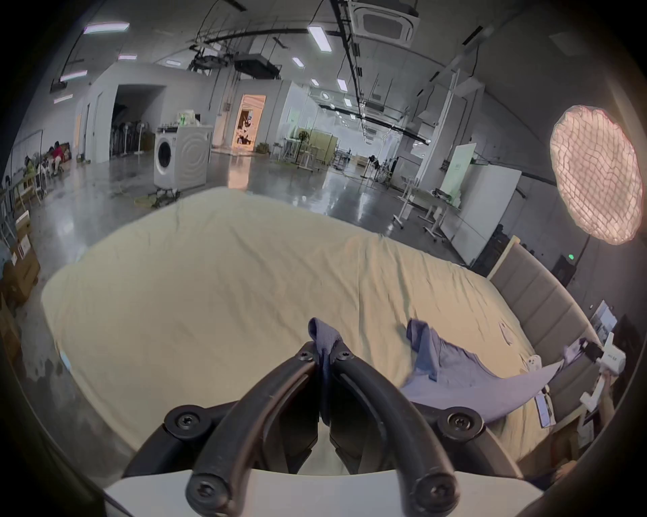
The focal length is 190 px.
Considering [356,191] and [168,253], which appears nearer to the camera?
[168,253]

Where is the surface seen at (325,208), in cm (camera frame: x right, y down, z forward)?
(1.6, -77.4, 283.1)

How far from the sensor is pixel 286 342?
0.369m

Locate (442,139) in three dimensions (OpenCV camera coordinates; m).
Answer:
(3.631, -3.666, 4.397)

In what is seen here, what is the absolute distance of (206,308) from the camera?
0.367 metres

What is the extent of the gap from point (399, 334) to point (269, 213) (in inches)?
29.41

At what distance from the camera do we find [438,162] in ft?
15.534

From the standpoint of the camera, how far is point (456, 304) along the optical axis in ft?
2.244

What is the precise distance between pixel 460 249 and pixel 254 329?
11.874ft

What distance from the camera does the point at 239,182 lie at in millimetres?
2853

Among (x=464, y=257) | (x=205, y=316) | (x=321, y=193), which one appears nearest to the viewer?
(x=205, y=316)

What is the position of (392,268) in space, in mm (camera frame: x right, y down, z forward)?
(284, 38, 768)

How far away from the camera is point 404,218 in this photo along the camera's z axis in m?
3.659

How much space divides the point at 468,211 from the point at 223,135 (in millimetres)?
8180

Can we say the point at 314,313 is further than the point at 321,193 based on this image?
No

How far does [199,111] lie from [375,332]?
8.286 metres

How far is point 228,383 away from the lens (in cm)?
25.8

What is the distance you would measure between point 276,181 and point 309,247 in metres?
3.201

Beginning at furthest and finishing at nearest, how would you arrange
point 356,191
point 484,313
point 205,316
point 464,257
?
point 356,191 → point 464,257 → point 484,313 → point 205,316

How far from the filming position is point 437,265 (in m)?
0.965

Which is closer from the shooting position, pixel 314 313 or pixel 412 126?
pixel 314 313

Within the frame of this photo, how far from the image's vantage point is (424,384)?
0.328 m

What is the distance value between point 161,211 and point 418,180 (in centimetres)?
636.8
